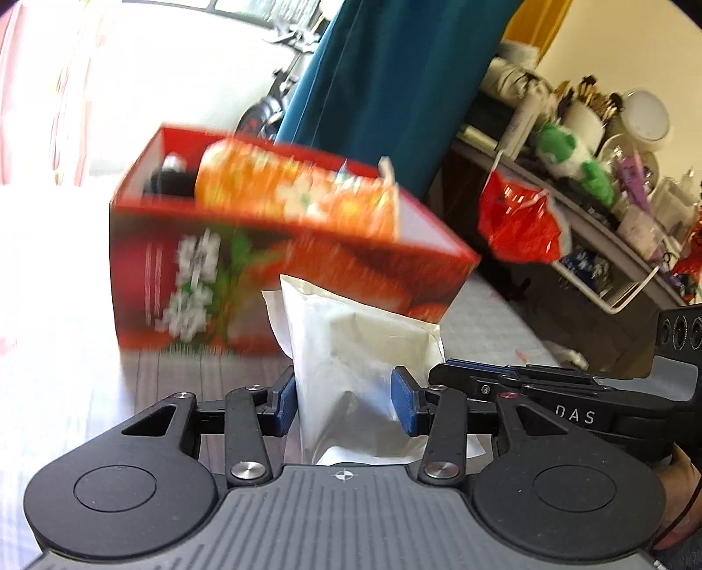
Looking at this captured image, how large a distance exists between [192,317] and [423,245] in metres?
0.183

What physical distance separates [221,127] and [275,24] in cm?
73.3

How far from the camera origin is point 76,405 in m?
0.159

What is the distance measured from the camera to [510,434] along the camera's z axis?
0.070 m

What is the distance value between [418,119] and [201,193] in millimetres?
409

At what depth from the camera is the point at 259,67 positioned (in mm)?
1590

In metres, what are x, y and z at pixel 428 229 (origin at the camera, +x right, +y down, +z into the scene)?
(0.091, -0.075, 0.351)

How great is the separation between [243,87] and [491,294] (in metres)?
1.873

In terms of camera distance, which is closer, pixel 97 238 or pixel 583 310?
pixel 97 238

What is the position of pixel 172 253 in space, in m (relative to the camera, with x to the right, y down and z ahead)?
(-0.104, -0.026, 0.177)

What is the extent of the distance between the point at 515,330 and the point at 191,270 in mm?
506

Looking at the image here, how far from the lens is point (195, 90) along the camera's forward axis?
1.483 meters

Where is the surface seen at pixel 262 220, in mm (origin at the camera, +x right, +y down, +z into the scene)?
(-50, -45, 188)

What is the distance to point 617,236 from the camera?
0.398m

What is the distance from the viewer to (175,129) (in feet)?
0.995

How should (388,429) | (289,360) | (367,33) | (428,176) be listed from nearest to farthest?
1. (388,429)
2. (289,360)
3. (367,33)
4. (428,176)

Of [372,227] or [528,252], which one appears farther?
[528,252]

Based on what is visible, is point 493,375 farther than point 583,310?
No

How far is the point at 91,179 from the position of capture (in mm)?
1337

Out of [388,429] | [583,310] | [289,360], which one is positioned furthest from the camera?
[583,310]

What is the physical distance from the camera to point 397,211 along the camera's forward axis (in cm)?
31.6

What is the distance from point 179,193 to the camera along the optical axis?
23.9 centimetres

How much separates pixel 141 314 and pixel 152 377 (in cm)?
5.1
